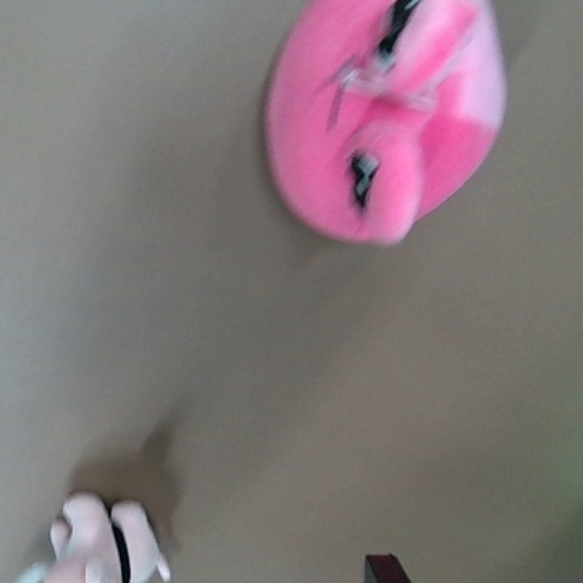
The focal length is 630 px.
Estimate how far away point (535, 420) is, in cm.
65.8
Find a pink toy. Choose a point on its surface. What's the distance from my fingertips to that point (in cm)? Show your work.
Where the fingertips would meet: at (180, 566), depth: about 16.4 cm
Pink toy: at (388, 81), depth: about 32.6 cm
Forward = object depth - fingertip depth = 32.6 - 16.4 = 16.2 cm
Right of the fingertips: about 9.8 cm
Down from the fingertips: about -19.4 cm
Distance = sqrt(forward^2 + right^2 + down^2) = sqrt(16.2^2 + 9.8^2 + (-19.4)^2) = 27.1 cm
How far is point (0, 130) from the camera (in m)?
0.49
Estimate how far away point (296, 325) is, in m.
0.59
